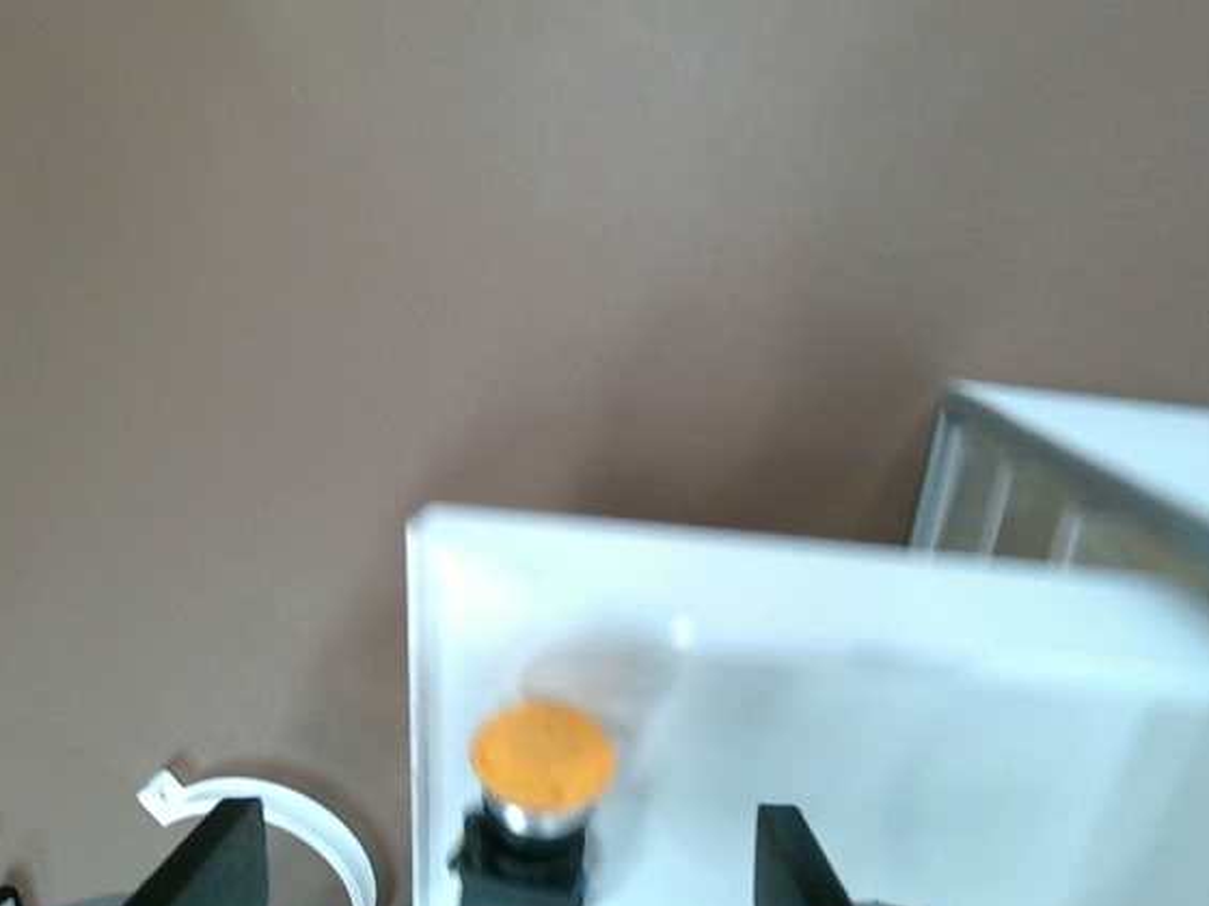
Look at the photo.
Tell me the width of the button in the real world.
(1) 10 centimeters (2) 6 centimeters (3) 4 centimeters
3
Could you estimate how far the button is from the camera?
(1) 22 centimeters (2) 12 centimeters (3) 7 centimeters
1
